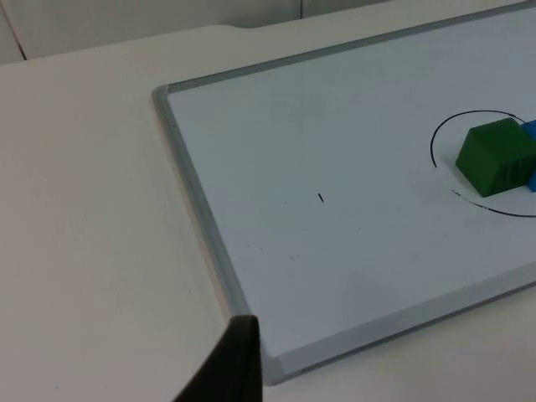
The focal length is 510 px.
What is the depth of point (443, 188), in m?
0.513
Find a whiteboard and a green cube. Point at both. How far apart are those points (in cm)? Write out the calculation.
Whiteboard: pixel (345, 240), depth ~ 47.2 cm
Green cube: pixel (496, 161), depth ~ 47.3 cm
Offset in the image plane ~ 15.5 cm
Depth offset = 47.3 - 47.2 = 0.1 cm
Straight-line distance = sqrt(offset in the image plane**2 + depth offset**2) = sqrt(15.5**2 + 0.1**2) = 15.5 cm
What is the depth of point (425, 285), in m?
0.440
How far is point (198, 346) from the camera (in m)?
0.409
